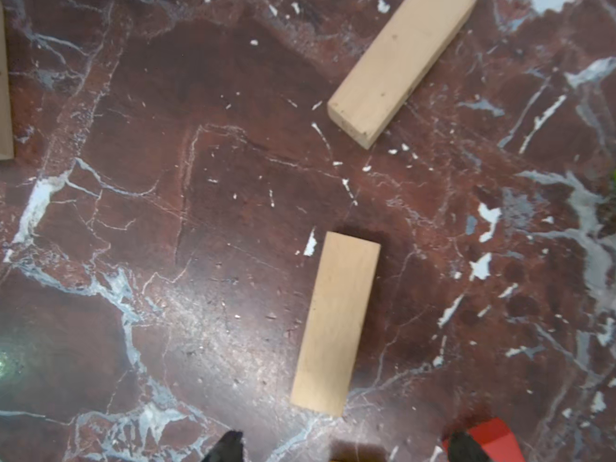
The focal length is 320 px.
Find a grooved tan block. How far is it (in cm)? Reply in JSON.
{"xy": [424, 25], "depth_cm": 13.8}
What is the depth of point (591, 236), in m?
0.151
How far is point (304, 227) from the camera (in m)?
0.157
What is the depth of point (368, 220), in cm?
15.6
